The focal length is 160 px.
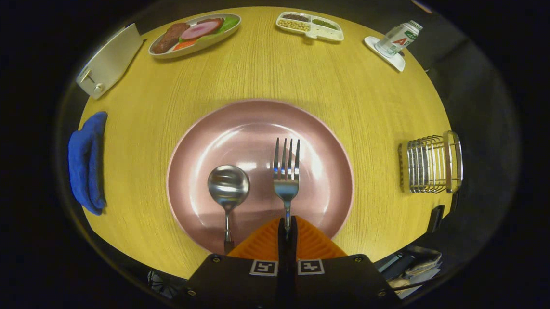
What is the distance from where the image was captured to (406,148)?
19.8cm

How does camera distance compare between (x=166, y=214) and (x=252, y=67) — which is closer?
(x=166, y=214)

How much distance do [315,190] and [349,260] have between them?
0.118m

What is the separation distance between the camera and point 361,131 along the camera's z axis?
8.33 inches

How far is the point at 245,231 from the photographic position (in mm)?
159

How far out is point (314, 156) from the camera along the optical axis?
0.590ft

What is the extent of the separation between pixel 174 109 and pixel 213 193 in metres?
0.142

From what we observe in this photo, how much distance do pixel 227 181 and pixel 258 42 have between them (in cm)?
27.9

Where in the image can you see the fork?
[286, 170]

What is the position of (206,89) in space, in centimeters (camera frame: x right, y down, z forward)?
(-9.7, -10.3, 19.0)

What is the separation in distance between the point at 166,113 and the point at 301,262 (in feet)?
0.784

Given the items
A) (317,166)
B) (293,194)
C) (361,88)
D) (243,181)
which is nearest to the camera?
(293,194)

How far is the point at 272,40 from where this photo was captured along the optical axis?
22.6 centimetres

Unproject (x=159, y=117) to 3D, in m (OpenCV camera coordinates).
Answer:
(-0.165, -0.060, 0.174)

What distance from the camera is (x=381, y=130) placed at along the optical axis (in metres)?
0.217

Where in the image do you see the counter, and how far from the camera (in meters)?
[267, 70], 0.209 meters

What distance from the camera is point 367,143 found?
208mm

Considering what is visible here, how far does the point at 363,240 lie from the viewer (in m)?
0.180

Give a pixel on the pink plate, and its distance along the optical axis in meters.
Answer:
[325, 137], 0.168 meters

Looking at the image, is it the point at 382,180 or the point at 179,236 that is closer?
the point at 179,236
